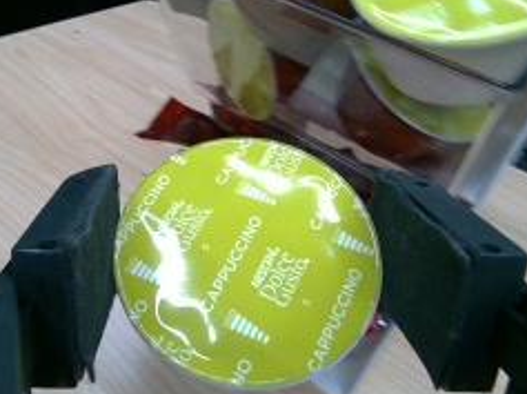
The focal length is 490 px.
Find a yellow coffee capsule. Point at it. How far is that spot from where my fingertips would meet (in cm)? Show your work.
Where the fingertips would meet: pixel (241, 214), depth: about 11.2 cm
Yellow coffee capsule: pixel (247, 259), depth: about 9.6 cm
Ahead = object depth - fingertip depth = 9.6 - 11.2 = -1.6 cm
Right of the fingertips: about 0.0 cm
Down from the fingertips: about 0.8 cm
Distance = sqrt(ahead^2 + right^2 + down^2) = sqrt((-1.6)^2 + 0.0^2 + 0.8^2) = 1.8 cm
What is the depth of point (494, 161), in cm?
18.6
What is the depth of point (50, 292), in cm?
7.2
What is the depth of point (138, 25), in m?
0.582
